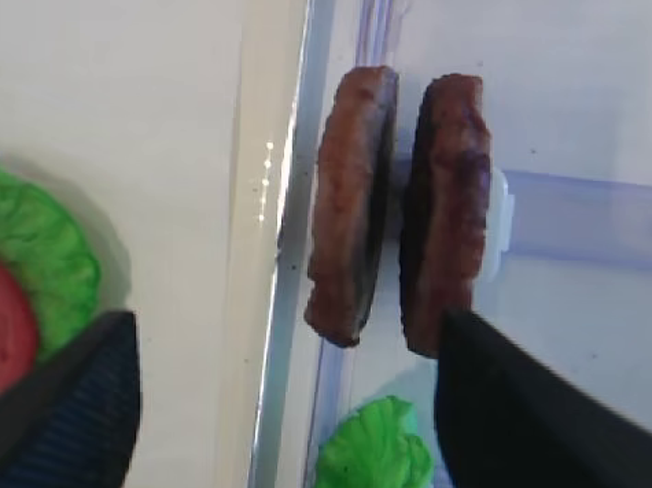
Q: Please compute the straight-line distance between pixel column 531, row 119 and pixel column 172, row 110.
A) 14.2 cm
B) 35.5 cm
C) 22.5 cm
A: A
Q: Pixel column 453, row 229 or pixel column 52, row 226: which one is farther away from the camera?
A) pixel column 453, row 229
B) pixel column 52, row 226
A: B
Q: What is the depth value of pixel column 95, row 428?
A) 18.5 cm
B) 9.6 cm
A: B
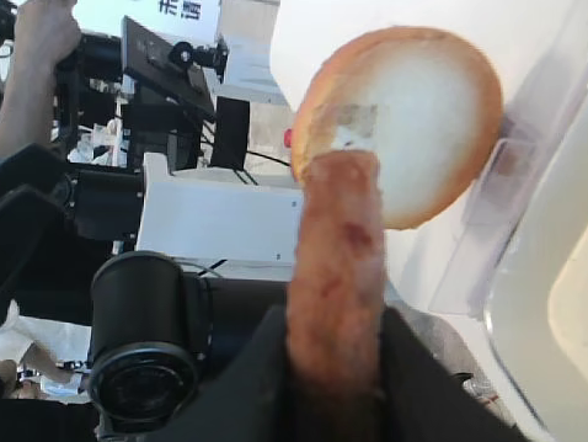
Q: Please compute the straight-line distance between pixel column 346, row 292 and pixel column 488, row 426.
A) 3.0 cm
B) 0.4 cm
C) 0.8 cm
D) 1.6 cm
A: A
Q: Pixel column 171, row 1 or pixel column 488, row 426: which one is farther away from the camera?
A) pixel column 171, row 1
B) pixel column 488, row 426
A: A
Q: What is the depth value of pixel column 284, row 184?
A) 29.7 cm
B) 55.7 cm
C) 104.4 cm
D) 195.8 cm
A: C
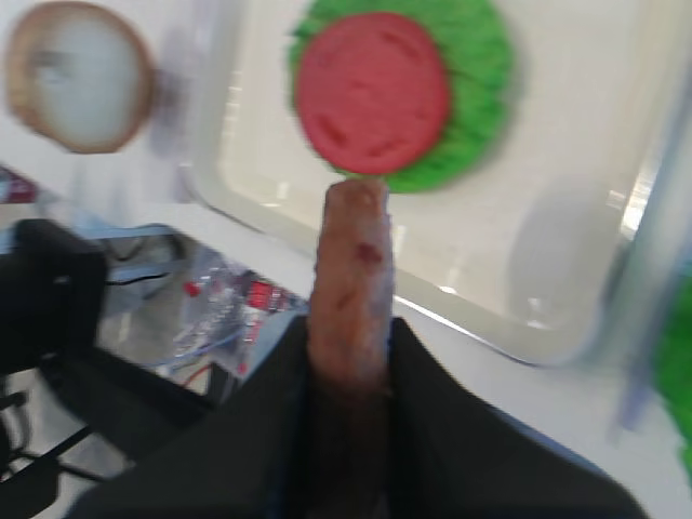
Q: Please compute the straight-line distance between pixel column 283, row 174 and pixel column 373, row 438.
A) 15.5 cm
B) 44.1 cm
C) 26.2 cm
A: C
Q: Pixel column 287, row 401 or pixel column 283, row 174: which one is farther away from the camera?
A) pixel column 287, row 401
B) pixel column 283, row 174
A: B
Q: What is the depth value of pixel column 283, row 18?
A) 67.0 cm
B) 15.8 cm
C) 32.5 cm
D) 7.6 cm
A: C
